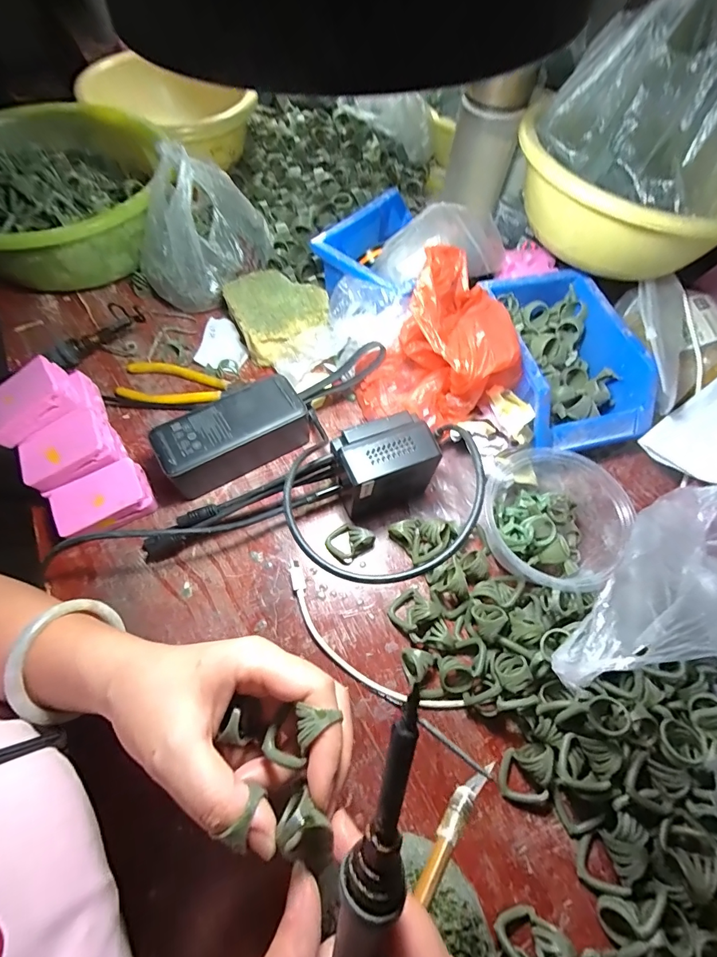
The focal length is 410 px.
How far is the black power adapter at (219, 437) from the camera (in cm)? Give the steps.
Edge pixels: (161, 469), (302, 402)
Physical span ≈ 14.2 cm
Apparent span = √((302 - 161)² + (469 - 402)²) = 156 px
Depth = focal length · physical span / apparent span = 410 · 14.2 / 156 = 37.3 cm
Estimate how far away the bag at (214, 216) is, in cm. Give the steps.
Edge pixels: (182, 147), (182, 312)
Physical span ≈ 17.8 cm
Apparent span = 312 - 147 = 165 px
Depth = focal length · physical span / apparent span = 410 · 17.8 / 165 = 44.2 cm
